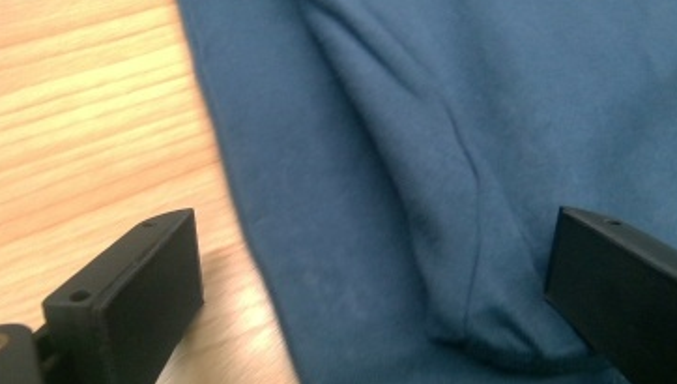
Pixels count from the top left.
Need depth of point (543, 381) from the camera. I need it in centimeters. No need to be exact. 8 cm
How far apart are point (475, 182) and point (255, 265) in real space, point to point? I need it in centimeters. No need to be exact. 6 cm
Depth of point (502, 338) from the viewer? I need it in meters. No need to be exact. 0.08 m
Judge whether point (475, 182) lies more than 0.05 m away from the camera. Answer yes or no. Yes
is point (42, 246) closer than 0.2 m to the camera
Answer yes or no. Yes
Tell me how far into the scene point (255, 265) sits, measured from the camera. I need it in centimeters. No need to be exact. 10 cm
